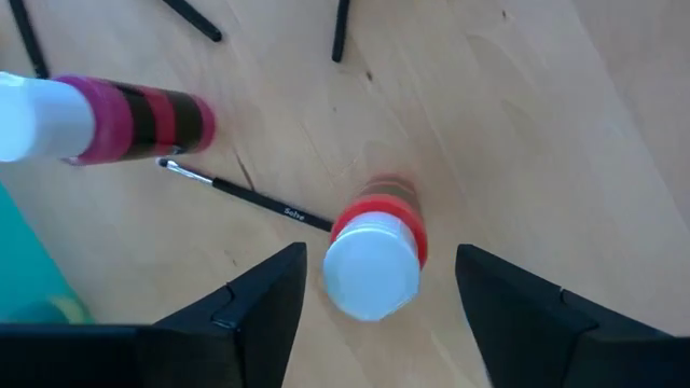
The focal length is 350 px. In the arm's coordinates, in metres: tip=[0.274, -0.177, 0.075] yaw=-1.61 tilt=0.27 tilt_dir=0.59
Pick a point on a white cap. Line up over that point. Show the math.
White cap: at (46, 114)
Spot straight below the gripper: (380, 258)
Offset right in the image ≈ -0.102 m
Offset up in the image ≈ 0.045 m
Image right, in the arm's axes = (cos(yaw), sin(yaw)) = (cos(-1.61), sin(-1.61)) = (-0.039, -0.999)
Image up, in the arm's axes = (-sin(yaw), cos(yaw)) = (0.999, -0.039)
Move = offset right × image right + offset up × image up = -0.102 × (-0.039, -0.999) + 0.045 × (0.999, -0.039) = (0.049, 0.100) m
Goal = tip + move = (0.274, -0.177) + (0.049, 0.100) = (0.323, -0.077) m
Distance to move = √(0.049² + 0.100²) = 0.111 m
Lined up already (within 0.02 m)? 0.111 ≥ 0.02, so no
